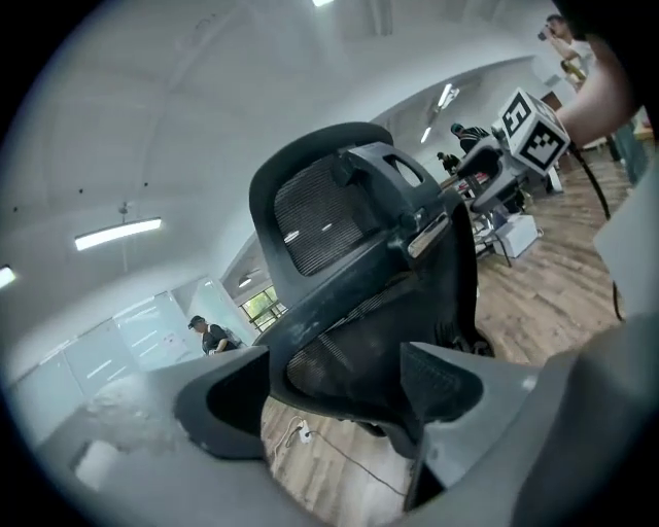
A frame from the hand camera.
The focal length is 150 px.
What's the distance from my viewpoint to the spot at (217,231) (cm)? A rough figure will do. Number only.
266
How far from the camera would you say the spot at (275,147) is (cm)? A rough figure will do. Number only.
184
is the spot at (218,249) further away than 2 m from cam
yes
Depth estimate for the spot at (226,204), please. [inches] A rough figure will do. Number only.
94
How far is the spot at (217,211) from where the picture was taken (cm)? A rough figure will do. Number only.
250
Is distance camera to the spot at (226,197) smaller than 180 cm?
no
